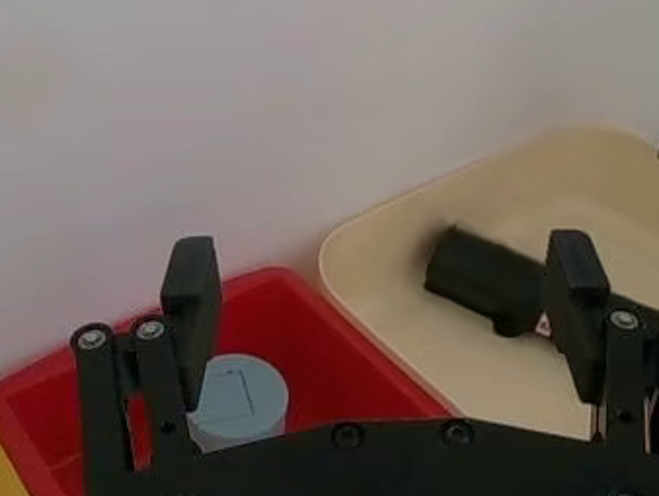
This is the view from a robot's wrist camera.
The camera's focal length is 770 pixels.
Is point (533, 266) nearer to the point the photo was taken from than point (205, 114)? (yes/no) No
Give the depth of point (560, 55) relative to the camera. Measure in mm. 579
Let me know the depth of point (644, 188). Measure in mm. 642
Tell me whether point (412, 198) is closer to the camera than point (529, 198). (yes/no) Yes
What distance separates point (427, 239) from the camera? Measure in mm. 566
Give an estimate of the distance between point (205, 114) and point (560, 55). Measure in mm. 321
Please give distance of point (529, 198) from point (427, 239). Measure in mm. 129
